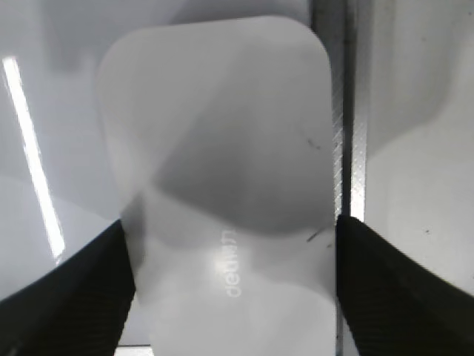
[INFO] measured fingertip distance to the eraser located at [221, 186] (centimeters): 2.9
